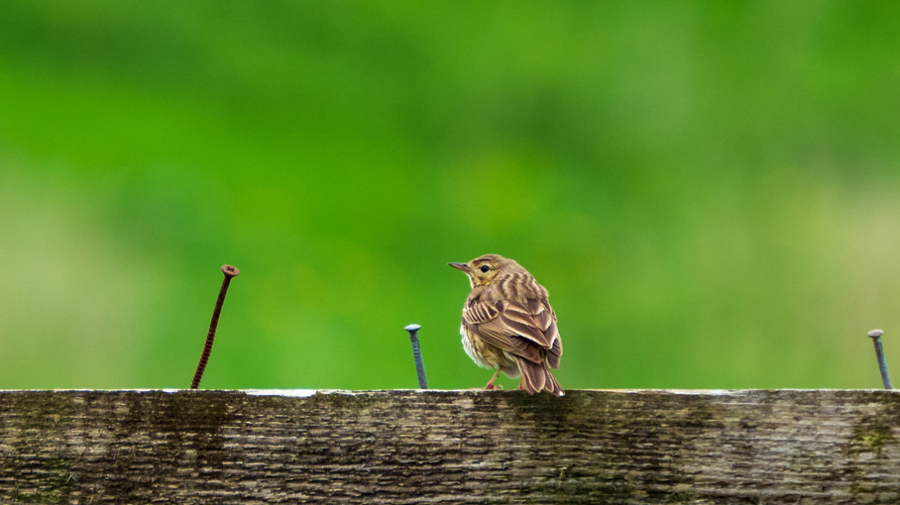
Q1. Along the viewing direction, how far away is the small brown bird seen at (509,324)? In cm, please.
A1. 136 cm.

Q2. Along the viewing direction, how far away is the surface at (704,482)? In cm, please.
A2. 87 cm.

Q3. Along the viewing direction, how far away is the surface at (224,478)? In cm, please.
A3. 87 cm.

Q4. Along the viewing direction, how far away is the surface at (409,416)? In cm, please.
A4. 88 cm.

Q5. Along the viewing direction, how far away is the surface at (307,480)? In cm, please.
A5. 87 cm.

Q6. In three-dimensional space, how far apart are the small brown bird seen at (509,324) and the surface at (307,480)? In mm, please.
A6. 527 mm.

